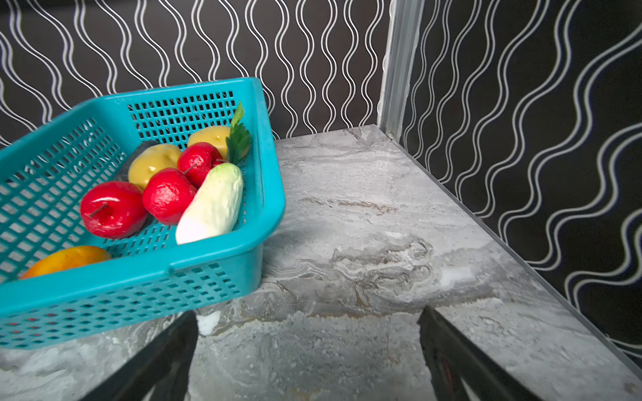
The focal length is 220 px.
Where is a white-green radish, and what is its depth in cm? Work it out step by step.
Pixel: (210, 216)
Opposite edges: (194, 197), (235, 222)
Apparent size = √((235 − 194)² + (222 − 197)²) = 48 px
Physical size ≈ 4.8 cm
Depth = focal length × physical size / apparent size = 220 × 4.8 / 48 = 22.0 cm
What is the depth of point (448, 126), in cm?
35.4
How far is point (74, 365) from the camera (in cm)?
17.1
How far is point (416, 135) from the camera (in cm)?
44.6
